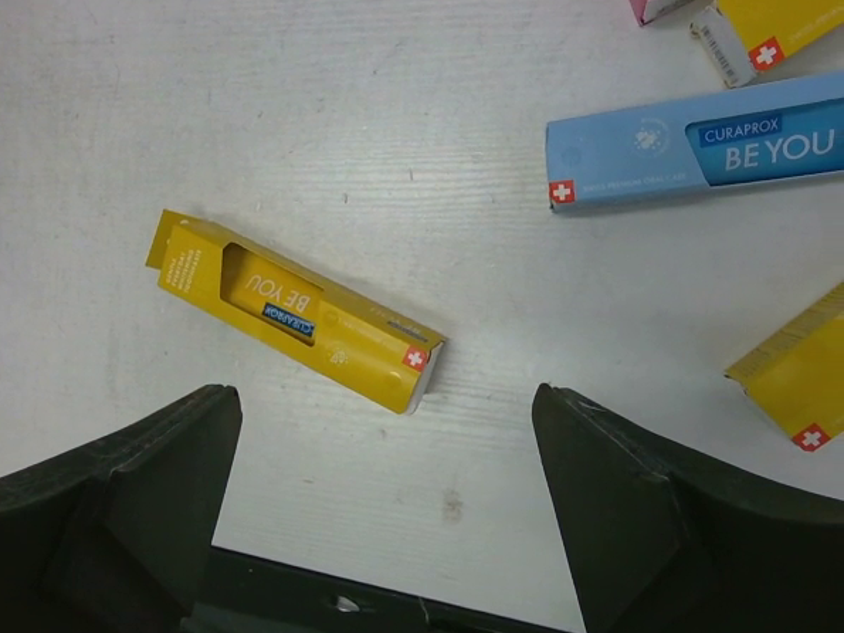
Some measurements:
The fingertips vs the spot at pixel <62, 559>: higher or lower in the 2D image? Higher
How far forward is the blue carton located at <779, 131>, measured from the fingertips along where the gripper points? 118 millimeters
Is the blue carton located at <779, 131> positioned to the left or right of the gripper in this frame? Right
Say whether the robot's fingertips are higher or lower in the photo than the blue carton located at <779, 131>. Lower
